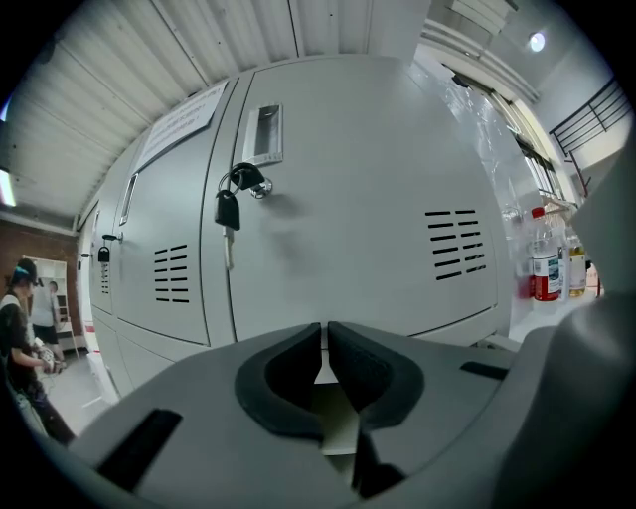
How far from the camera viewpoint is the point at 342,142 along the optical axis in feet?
0.41

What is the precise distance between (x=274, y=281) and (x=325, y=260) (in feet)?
0.14

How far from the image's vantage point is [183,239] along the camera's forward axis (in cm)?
12.3

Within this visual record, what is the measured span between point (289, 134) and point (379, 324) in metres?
0.19

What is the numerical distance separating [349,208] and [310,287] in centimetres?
6.9

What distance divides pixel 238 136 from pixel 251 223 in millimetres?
114

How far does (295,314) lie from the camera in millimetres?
109

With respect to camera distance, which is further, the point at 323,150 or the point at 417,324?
the point at 323,150

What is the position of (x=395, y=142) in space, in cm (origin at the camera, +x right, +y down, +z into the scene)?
(7.5, -11.0, 12.1)

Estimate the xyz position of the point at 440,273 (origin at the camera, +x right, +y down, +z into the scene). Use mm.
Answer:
(101, 18, 105)

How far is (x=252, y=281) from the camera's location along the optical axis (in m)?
0.11

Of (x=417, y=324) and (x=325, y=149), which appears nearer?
(x=417, y=324)

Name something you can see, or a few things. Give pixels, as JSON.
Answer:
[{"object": "person", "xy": [21, 328]}]

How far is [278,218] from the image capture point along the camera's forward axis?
0.12 m

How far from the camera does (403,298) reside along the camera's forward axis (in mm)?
105

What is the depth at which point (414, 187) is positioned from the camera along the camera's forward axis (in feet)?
0.38

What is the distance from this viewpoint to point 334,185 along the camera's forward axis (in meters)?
0.12
